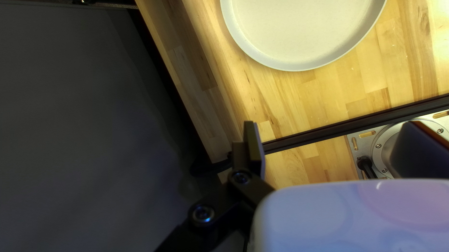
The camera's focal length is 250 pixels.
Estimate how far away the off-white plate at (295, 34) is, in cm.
39.9
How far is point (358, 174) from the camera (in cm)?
49.9
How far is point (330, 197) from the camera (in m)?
0.073
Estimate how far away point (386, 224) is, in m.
0.065
